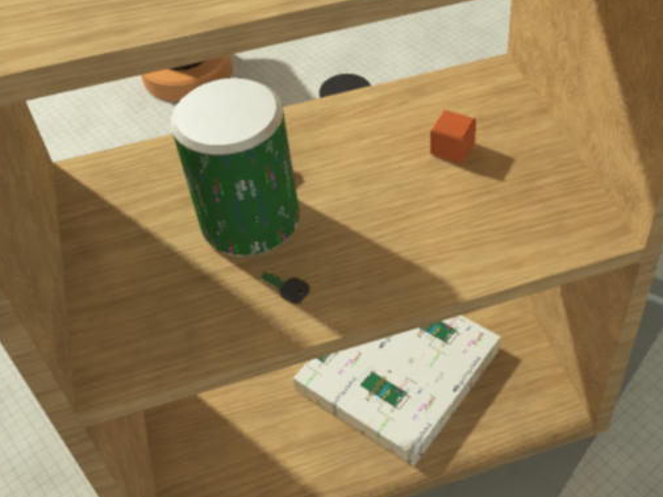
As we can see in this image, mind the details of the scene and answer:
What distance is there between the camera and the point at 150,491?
785 millimetres

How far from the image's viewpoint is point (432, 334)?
2.842ft

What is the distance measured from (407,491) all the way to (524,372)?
0.542 ft

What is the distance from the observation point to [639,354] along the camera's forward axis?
873mm

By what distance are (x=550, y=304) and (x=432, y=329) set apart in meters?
0.12

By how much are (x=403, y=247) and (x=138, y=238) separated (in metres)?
0.20

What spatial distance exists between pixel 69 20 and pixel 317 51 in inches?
33.88

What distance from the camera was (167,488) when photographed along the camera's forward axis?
2.668 ft

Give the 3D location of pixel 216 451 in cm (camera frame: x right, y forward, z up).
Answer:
(-10.6, 83.2, -18.7)

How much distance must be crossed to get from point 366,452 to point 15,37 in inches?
21.13

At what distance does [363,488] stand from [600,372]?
0.765ft

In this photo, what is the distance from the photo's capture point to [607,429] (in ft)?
2.69

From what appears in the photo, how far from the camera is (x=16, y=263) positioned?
20.17 inches

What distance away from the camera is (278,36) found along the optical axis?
39.7 centimetres

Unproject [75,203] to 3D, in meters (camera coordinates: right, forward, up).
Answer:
(-0.197, 0.689, 0.035)

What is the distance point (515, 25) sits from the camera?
73.2 cm

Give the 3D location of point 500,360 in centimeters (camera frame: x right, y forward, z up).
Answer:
(16.7, 86.5, -11.1)

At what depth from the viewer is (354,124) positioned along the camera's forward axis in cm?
72.2
